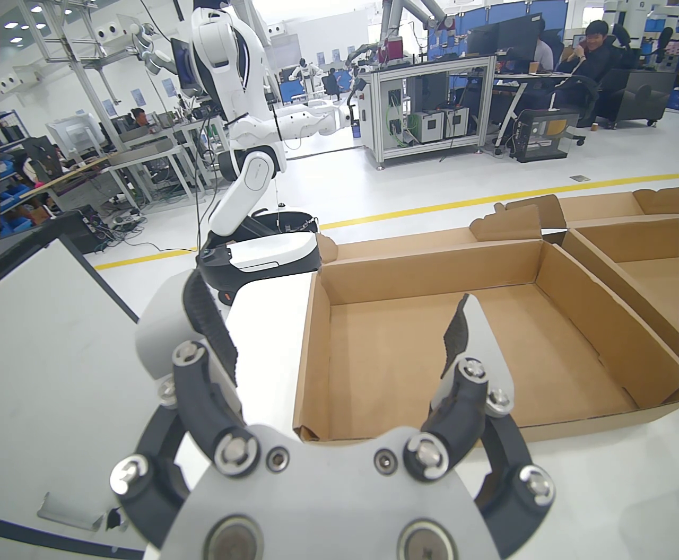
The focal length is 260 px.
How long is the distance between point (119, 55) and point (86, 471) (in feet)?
16.787

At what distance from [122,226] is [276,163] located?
2.860 metres

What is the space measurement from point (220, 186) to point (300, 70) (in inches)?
102.75

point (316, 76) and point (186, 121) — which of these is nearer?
point (186, 121)

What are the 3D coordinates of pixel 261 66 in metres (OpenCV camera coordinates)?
(-0.283, -0.889, 0.991)

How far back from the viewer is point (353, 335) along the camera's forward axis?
0.339 m

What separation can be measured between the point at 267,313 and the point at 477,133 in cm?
335.7

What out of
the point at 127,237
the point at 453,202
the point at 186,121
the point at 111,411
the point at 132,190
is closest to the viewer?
the point at 111,411

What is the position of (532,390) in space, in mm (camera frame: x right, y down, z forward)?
(203, 107, 244)

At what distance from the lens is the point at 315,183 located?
282.7 cm

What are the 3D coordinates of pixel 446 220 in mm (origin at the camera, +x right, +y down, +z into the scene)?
(846, -458, 1830)

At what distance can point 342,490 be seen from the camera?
50 mm

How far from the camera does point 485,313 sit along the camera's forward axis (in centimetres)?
32.8

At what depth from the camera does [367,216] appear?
2084 millimetres

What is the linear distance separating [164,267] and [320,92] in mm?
3843

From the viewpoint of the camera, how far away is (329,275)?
0.371 meters

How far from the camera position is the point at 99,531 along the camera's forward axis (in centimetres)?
36.2

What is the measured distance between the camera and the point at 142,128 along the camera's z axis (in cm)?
307.8

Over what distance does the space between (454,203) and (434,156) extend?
47.31 inches

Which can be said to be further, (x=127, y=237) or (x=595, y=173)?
(x=127, y=237)

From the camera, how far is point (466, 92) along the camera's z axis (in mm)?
2810

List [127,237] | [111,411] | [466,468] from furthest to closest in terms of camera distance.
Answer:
[127,237] > [111,411] > [466,468]

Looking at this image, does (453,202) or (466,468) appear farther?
(453,202)
